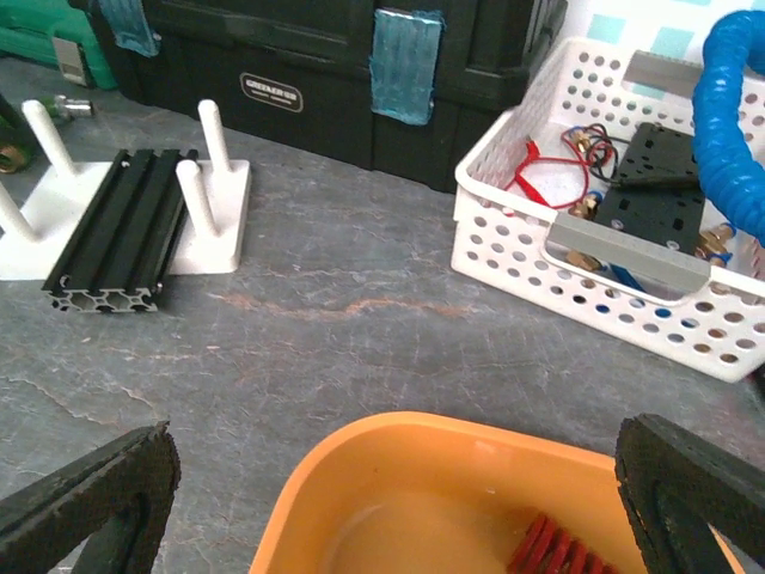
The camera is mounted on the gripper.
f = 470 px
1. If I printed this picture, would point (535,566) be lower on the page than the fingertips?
Yes.
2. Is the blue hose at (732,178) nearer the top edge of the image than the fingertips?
Yes.
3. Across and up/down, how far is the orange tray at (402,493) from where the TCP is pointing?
1 centimetre right; 11 centimetres down.
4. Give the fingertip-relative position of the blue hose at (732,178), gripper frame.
19 centimetres right; 1 centimetre up; 18 centimetres forward.
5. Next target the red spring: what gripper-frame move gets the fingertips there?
7 centimetres right; 11 centimetres down; 5 centimetres forward.
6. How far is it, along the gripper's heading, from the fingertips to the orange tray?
8 centimetres.
